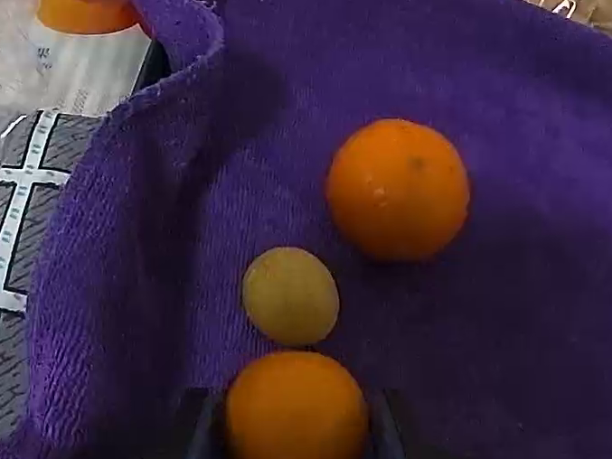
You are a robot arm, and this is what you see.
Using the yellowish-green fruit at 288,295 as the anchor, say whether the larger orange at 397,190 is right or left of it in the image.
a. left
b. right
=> b. right
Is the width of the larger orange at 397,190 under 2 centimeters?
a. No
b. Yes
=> a. No
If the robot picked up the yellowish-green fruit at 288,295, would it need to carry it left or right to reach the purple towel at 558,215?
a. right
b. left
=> a. right
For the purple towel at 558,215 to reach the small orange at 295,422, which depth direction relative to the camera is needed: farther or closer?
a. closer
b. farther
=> a. closer
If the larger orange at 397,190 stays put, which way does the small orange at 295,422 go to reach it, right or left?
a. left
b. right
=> b. right
